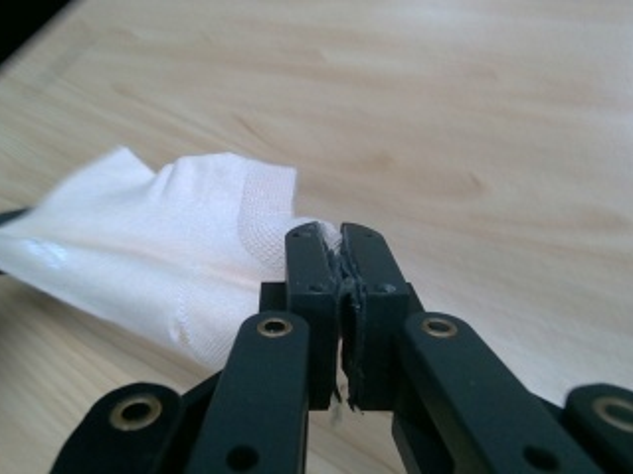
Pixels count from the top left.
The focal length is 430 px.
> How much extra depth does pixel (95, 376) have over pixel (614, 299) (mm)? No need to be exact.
approximately 37 mm
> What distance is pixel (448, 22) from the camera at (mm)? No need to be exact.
approximately 237 mm
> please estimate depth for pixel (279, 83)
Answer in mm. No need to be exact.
approximately 249 mm
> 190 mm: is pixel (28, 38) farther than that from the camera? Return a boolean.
true
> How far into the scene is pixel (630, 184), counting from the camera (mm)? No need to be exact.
approximately 162 mm
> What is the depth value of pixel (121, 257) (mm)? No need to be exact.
approximately 158 mm
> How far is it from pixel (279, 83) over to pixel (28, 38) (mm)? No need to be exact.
approximately 350 mm
